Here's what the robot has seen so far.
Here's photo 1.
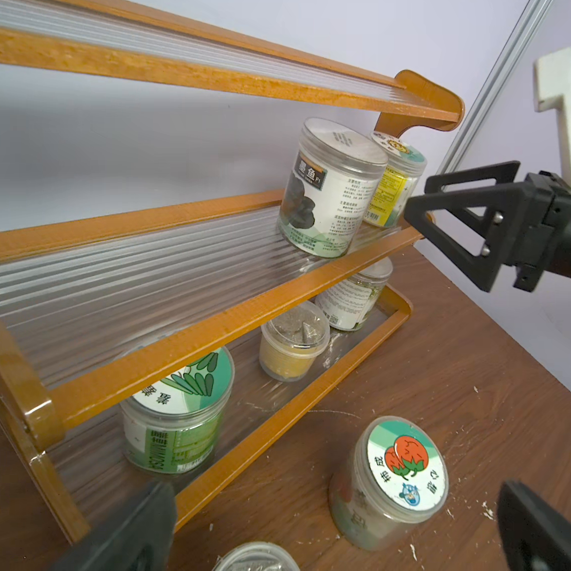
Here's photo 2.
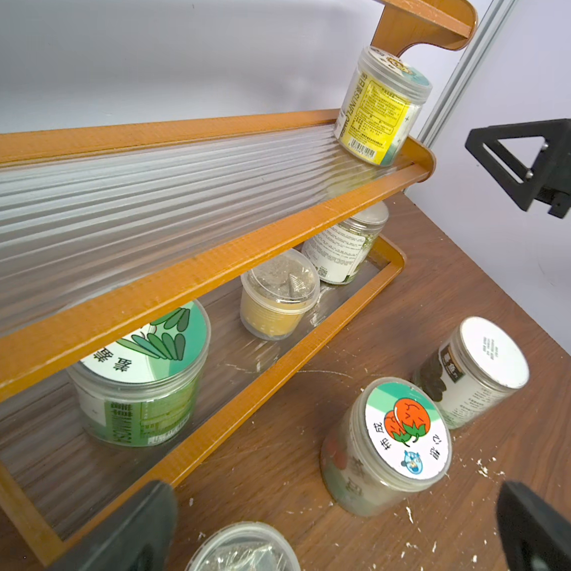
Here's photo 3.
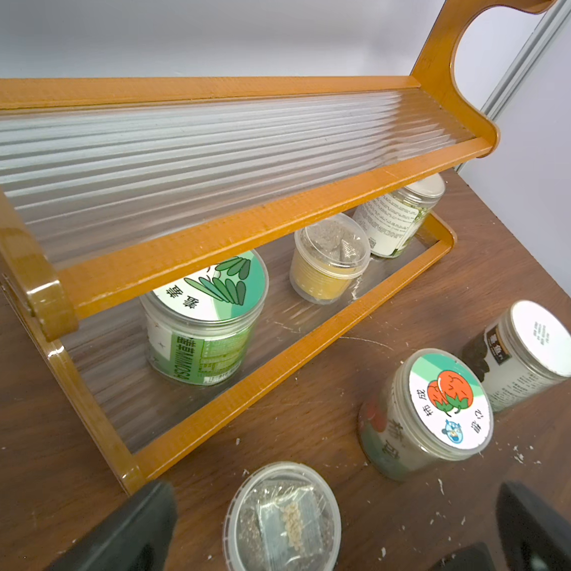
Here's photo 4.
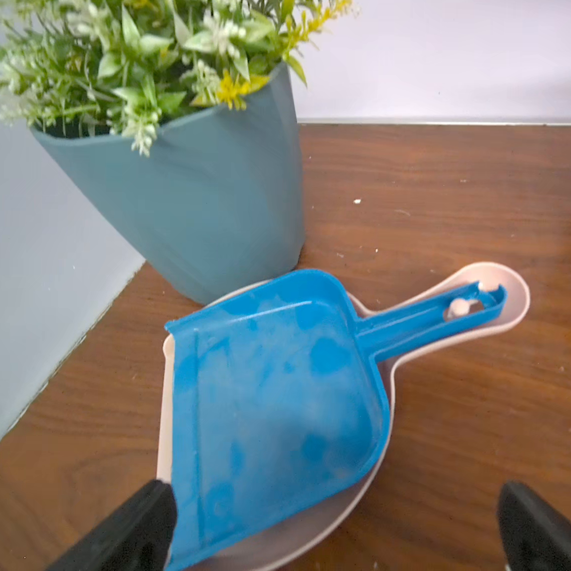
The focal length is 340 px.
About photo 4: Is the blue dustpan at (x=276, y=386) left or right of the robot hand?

Left

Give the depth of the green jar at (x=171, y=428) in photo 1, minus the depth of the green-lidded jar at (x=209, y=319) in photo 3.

0.032 meters

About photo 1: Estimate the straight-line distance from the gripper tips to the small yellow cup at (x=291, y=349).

0.265 meters

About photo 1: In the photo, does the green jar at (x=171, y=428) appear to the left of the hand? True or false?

True

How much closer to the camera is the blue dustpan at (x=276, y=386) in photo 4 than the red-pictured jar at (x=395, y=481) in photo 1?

0.094 meters

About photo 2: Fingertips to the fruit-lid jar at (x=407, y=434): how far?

0.185 meters

